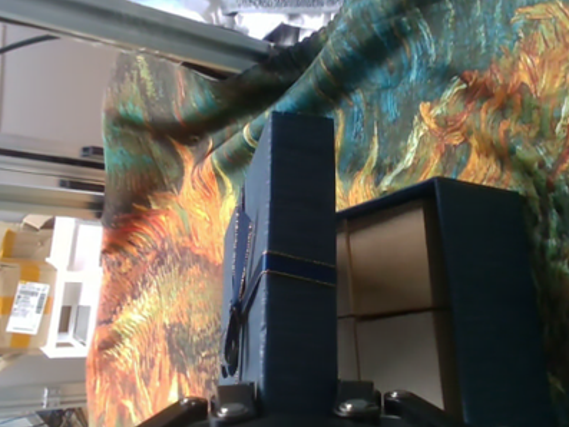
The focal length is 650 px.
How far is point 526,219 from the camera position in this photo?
0.361m

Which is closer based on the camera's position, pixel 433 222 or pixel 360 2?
pixel 433 222

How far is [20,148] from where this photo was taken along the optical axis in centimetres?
177.7

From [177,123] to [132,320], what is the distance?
248mm

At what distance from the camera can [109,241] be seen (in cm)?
74.3

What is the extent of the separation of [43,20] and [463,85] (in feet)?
0.897

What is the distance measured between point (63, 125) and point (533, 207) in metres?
1.675

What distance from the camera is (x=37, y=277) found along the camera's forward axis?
167.7cm

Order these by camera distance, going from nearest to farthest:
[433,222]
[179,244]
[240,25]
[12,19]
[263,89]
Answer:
[433,222] < [12,19] < [263,89] < [240,25] < [179,244]

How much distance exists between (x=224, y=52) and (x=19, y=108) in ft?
4.728

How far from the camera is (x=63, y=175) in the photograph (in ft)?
6.066

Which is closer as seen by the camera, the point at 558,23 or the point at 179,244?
the point at 558,23

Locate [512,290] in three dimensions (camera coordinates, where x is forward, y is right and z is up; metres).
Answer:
(0.341, 0.121, -0.041)

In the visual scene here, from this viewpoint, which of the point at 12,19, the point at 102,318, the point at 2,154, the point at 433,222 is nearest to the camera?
the point at 433,222

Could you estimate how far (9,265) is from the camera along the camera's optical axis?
163.5 cm

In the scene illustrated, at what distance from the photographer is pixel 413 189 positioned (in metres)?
0.340

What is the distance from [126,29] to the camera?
0.458m

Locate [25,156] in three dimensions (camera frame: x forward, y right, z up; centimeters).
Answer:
(178.6, -70.2, 15.3)

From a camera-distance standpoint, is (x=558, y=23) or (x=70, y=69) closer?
(x=558, y=23)

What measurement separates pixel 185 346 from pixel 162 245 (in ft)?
0.391

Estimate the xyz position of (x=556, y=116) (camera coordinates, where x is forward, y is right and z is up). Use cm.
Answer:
(35.0, 14.9, 5.3)

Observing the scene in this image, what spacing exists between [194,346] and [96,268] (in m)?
1.184

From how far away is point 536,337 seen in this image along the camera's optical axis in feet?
1.129
